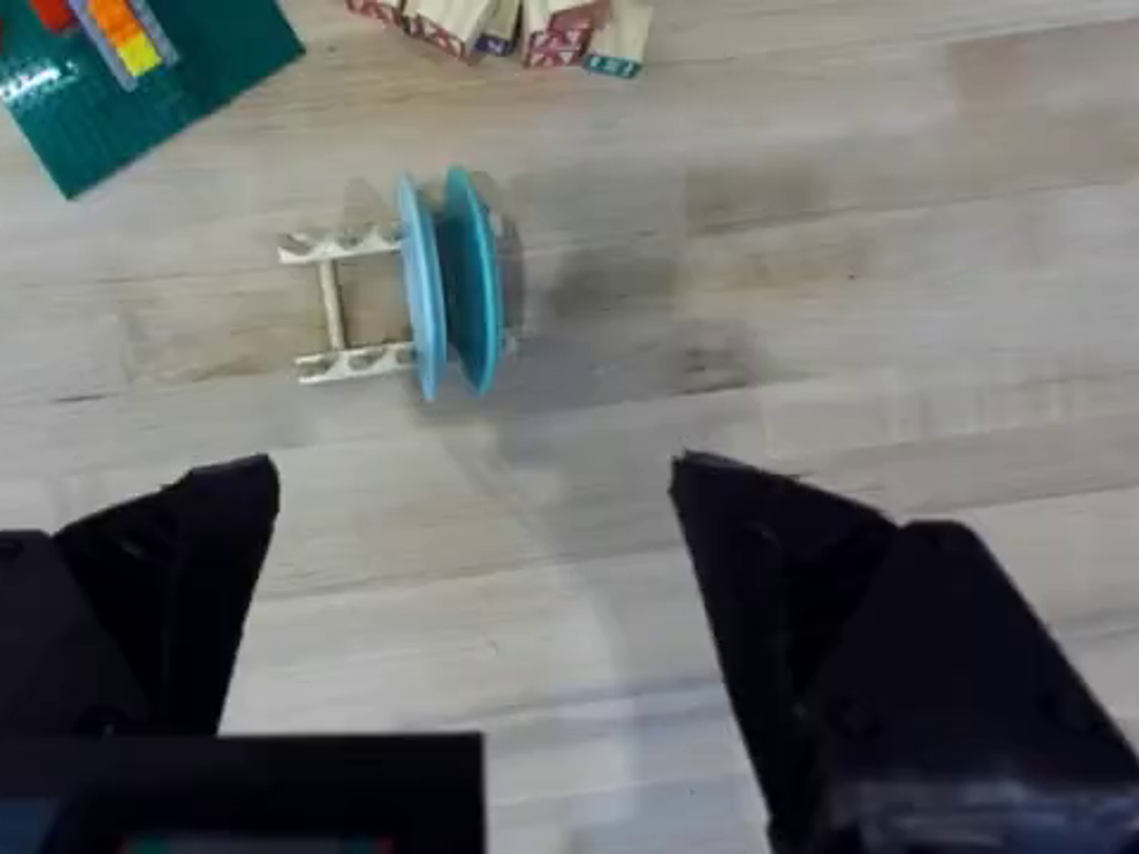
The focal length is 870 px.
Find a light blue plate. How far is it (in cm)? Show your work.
Pixel: (418, 238)
Opposite edges: (413, 182), (434, 395)
Apparent size = √((434 - 413)² + (395 - 182)²) = 214 px
Actual size ≈ 10.1 cm
Distance from the camera = focal length × actual size / apparent size = 870 × 10.1 / 214 = 41.1 cm
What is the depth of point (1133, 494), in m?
0.521
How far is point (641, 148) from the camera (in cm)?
49.8
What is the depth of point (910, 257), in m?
0.506
